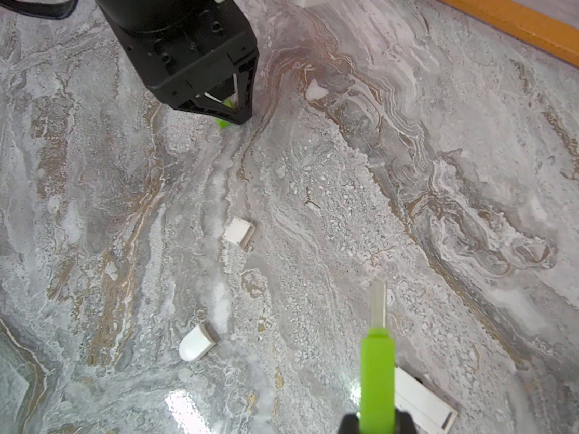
Depth comparison between point <136, 284> and the green usb drive at pixel <377, 404>: which is farther?
Answer:
Point <136, 284>.
Point <21, 425> vs the white drive at pixel <423, 404>: is the first one farther from the camera?
Answer:
Yep.
Identify the one closer to the camera: the square white cover at pixel <239, 231> or point <330, 48>.
Answer:
The square white cover at pixel <239, 231>.
Of the rounded white cover at pixel <198, 343> and point <466, 309>, which is a longer way from the camera?
Answer:
The rounded white cover at pixel <198, 343>.
what is distance of point <128, 222> to the camera
Use inches.
Answer:
12.3 in.
I want the one farther from the camera, point <5, 243> or point <516, 37>.
Answer:
Point <5, 243>.
Straight-line distance, the rounded white cover at pixel <198, 343> to the white drive at pixel <423, 404> (inches)?
Answer:
5.8 in.
